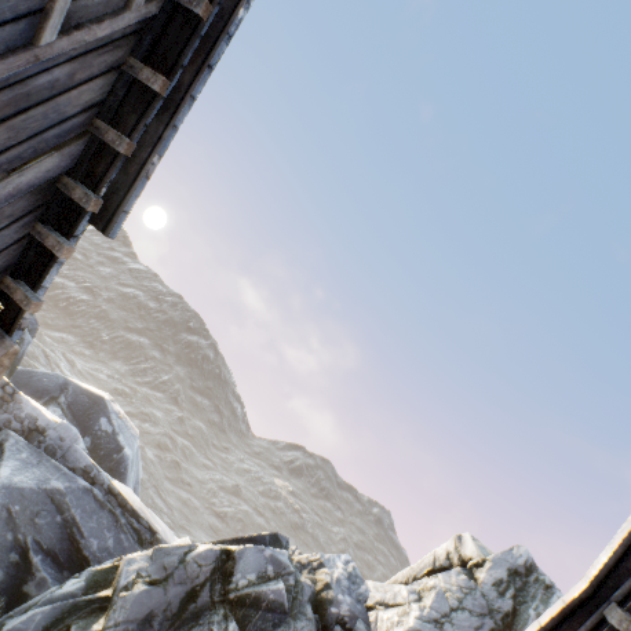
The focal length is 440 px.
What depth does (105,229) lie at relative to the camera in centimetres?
264

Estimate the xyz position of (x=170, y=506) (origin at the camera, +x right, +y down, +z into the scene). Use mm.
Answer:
(-15037, 19214, 44273)

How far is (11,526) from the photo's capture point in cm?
895

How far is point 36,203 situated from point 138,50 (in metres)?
1.11

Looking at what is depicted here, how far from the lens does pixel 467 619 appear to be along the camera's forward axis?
7.73 m

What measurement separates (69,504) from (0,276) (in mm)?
9270

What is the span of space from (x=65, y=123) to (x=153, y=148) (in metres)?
0.51

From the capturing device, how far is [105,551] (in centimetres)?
998

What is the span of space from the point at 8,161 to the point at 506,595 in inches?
377

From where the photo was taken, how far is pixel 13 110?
6.78 ft

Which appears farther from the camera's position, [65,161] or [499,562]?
[499,562]

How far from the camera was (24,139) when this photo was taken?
221 centimetres

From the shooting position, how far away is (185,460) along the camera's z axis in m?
62.7

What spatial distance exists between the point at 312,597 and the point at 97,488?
6371 mm

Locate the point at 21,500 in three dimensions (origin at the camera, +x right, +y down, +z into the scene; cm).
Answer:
(-650, 405, 922)

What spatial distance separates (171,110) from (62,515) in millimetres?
10445

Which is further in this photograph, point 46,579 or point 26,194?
point 46,579

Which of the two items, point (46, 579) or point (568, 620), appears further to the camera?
point (46, 579)

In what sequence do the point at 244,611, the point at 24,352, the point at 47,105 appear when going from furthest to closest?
1. the point at 24,352
2. the point at 244,611
3. the point at 47,105

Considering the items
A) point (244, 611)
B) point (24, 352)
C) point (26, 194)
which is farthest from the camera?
point (24, 352)

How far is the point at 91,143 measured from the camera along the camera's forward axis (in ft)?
8.41

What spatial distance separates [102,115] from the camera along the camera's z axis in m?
2.50

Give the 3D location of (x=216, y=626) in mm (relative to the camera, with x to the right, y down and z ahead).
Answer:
(-1600, 4842, 7017)
